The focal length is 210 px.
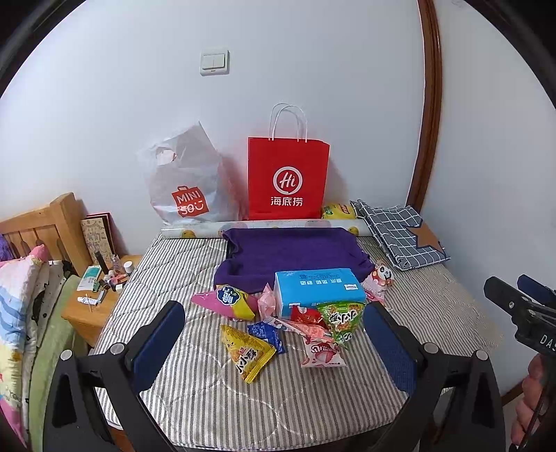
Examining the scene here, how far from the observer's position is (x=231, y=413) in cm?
21.3

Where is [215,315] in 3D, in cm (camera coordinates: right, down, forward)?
(-10.8, 13.6, 36.5)

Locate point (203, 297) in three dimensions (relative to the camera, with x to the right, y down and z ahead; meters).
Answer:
(-0.116, 0.091, 0.326)

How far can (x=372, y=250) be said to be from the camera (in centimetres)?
58.8

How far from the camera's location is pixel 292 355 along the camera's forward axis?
0.301 meters

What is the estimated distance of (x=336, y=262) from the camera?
20.34 inches

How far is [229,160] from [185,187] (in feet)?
0.620

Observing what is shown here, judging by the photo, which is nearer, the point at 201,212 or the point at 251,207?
the point at 201,212

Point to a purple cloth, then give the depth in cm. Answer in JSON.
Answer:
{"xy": [292, 256], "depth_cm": 53.8}

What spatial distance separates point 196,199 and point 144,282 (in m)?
0.269

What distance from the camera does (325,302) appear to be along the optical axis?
1.113 feet

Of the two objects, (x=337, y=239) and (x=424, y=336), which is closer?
(x=424, y=336)

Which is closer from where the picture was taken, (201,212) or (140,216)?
(201,212)

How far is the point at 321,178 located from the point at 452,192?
51.5 centimetres

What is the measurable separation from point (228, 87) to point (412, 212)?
0.772 meters

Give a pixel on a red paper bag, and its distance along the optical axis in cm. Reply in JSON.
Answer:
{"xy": [287, 179], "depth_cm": 59.8}

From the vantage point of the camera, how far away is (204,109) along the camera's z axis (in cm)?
54.0

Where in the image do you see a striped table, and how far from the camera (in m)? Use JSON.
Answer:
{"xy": [215, 400], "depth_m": 0.227}

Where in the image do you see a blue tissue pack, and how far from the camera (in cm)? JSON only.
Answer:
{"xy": [318, 290], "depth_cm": 35.3}

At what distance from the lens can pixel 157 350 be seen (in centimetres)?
7.3

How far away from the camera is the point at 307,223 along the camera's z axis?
61.9cm
